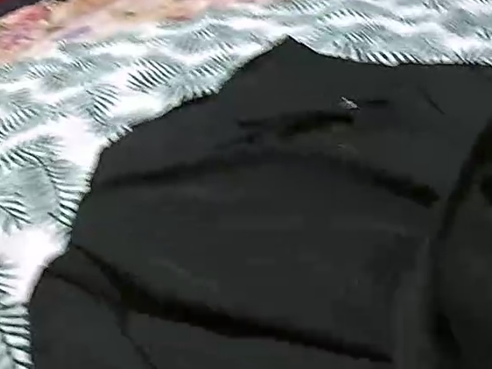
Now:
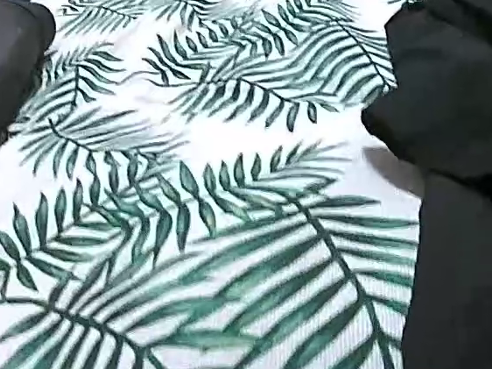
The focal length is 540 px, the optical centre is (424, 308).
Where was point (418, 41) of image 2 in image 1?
[50, 323]
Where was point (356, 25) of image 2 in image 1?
[13, 297]
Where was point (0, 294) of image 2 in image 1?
out of view
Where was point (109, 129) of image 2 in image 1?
out of view
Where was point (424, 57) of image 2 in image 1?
[53, 349]
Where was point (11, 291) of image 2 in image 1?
out of view
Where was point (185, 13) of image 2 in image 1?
out of view
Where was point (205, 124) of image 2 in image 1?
out of view
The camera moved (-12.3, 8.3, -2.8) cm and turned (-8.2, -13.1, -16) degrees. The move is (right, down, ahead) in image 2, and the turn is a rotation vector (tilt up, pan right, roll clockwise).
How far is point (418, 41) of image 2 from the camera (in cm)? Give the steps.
Same point in image 1: (50, 323)
Lens distortion: too large to triangulate
Depth by eye ≈ 29.0 cm
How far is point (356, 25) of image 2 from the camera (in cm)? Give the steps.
Same point in image 1: (13, 297)
Lens distortion: too large to triangulate
Depth by eye ≈ 32.4 cm
